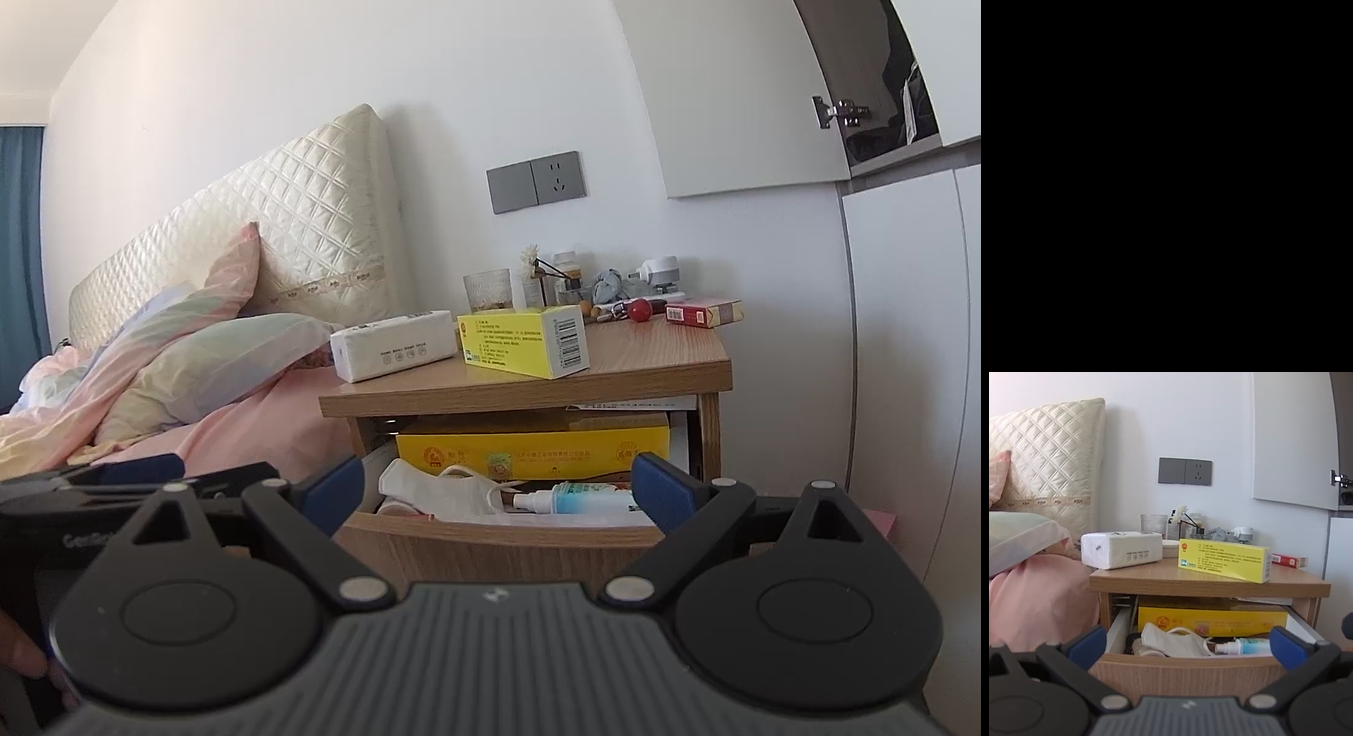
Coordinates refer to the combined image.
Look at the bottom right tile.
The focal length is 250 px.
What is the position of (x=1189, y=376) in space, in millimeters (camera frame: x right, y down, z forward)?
(52, -630, 728)

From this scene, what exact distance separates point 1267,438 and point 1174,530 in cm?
44.9

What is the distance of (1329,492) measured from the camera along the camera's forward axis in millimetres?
770

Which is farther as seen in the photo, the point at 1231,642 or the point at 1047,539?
the point at 1047,539

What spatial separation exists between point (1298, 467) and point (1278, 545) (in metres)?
0.287

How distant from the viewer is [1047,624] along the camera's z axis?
1.189 feet

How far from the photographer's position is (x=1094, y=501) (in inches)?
28.00

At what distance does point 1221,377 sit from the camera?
0.728m

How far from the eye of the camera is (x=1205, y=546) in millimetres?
414

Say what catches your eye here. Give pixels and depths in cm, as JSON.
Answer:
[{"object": "yellow carton", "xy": [1225, 560], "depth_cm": 39.2}, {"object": "small spray bottle", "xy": [1242, 646], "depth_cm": 37.6}, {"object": "white face mask", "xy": [1172, 642], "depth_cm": 36.8}, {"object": "red cigarette pack", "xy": [1289, 560], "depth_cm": 50.6}, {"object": "yellow box", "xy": [1213, 620], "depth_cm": 41.0}, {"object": "white tissue pack", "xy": [1121, 549], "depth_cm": 41.8}]

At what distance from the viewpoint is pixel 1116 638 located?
335 mm

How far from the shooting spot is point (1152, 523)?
2.246ft

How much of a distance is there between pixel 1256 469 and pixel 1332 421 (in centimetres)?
41.1

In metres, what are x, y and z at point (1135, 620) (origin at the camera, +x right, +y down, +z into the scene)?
(-0.064, 0.115, 0.430)

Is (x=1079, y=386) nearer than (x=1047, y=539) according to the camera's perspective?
No

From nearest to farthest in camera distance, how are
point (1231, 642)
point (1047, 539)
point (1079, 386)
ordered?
point (1231, 642)
point (1047, 539)
point (1079, 386)

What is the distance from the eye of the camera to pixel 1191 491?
79.6cm

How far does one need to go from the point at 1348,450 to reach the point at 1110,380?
3.035 feet
